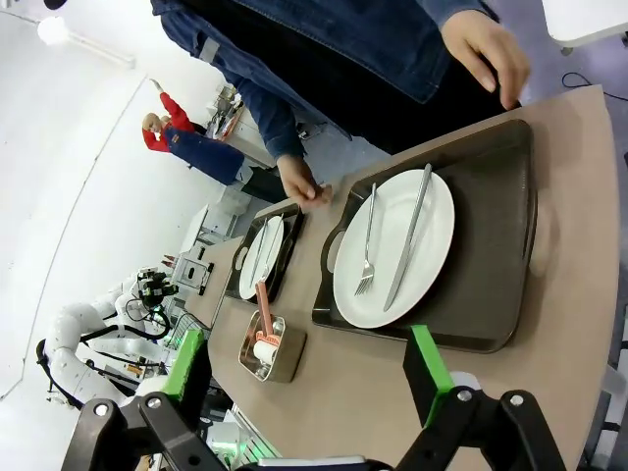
Q1. From where the camera is, is point (45, 306) the more distant one compared to point (481, 247)?
Options: No | Yes
A1. Yes

Q2. From where the camera is, is point (124, 225) the more distant one compared to point (276, 306)?
Options: No | Yes
A2. Yes

Q3. From where the camera is, is point (23, 311) the more distant one compared to point (340, 352)?
Options: Yes | No
A3. Yes

Q4. How far are point (481, 247) and point (45, 306) from each other?
Options: 5.35 m | 3.81 m
A4. 5.35 m

Q5. Roughly how far is point (340, 352) from point (276, 306) in the actual scene?
Options: 0.31 m | 0.53 m
A5. 0.31 m

Q6. What's the depth to point (564, 38)?
Options: 0.25 m | 0.38 m
A6. 0.38 m

